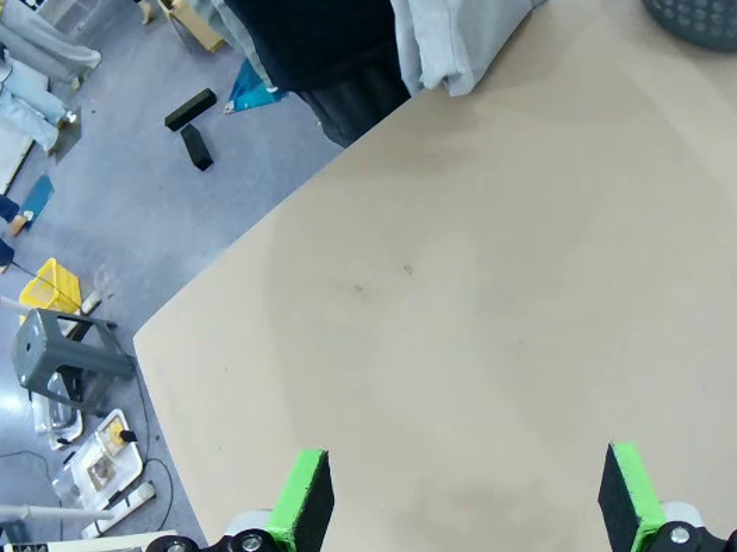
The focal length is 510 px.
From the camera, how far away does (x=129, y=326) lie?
1.893 m

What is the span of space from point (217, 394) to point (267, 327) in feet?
0.335

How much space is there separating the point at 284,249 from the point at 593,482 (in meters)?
0.415

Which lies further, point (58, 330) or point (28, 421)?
point (28, 421)

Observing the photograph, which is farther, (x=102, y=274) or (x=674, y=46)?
(x=102, y=274)

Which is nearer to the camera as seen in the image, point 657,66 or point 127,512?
point 657,66

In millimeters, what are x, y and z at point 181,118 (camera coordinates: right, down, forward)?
(-858, -727, 2139)

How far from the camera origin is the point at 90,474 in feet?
5.364

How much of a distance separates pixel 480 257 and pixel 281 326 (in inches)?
9.06

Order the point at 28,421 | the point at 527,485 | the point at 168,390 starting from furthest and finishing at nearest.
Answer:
the point at 28,421, the point at 168,390, the point at 527,485

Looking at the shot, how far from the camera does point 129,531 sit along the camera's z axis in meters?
1.537

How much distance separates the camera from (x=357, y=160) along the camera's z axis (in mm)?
590

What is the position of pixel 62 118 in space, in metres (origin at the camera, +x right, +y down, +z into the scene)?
(-1.919, -1.004, 2.668)

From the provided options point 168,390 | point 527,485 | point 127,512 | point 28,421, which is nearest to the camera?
point 527,485

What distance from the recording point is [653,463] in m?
0.359

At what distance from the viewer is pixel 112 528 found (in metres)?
1.576

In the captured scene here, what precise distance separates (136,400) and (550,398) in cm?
167.8

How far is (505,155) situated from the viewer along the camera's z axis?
1.681 feet

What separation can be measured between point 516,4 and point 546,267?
0.328 metres

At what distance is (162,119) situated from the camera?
2.257m

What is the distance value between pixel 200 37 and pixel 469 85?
7.234 feet

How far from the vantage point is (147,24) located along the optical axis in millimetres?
2759

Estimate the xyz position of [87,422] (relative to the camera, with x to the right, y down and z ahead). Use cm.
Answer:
(-113.5, 57.9, 176.1)
